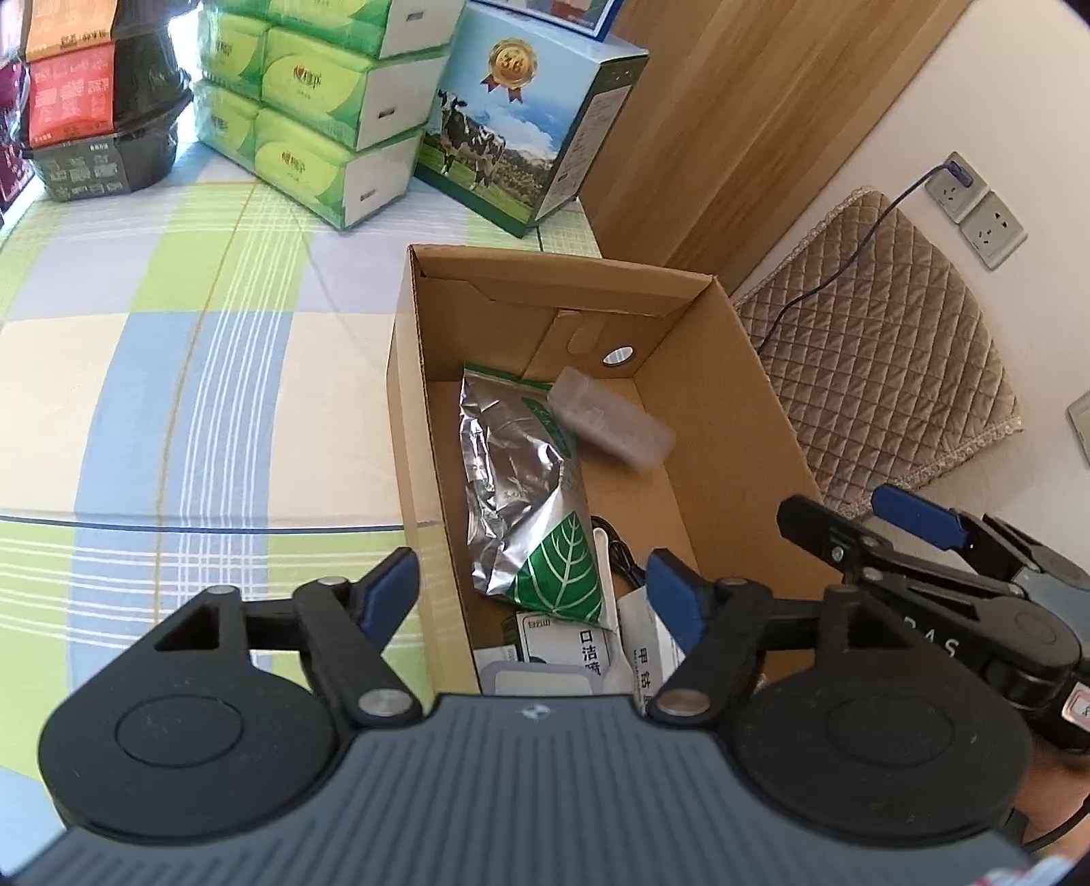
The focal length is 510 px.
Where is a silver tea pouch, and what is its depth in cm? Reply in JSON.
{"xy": [531, 552], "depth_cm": 26.7}
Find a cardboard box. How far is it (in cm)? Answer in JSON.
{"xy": [531, 97], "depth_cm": 35.9}
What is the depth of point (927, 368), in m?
0.520
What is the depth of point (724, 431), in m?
0.335
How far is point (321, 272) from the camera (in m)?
0.380
